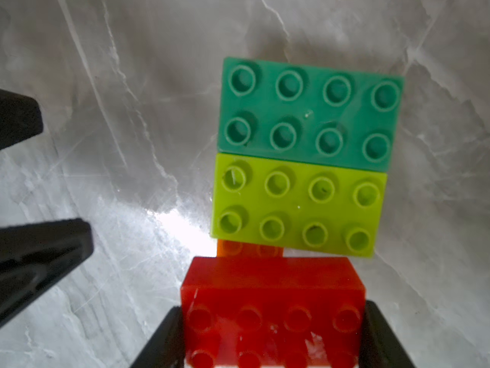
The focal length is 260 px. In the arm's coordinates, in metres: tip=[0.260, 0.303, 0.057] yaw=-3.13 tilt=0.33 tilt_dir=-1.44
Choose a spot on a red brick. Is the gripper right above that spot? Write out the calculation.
Red brick: at (270, 285)
Going straight down, the gripper lands at: (255, 322)
Offset right in the image ≈ 0.005 m
Offset up in the image ≈ 0.018 m
Image right, in the arm's axes = (cos(yaw), sin(yaw)) = (cos(-3.13), sin(-3.13)) = (-1.000, -0.012)
Image up, in the arm's axes = (-sin(yaw), cos(yaw)) = (0.012, -1.000)
Move = offset right × image right + offset up × image up = 0.005 × (-1.000, -0.012) + 0.018 × (0.012, -1.000) = (-0.005, -0.018) m
Goal = tip + move = (0.260, 0.303) + (-0.005, -0.018) = (0.255, 0.285) m
Distance to move = √((-0.005)² + (-0.018)²) = 0.019 m
Lined up (within 0.02 m)? 0.019 < 0.02, so yes
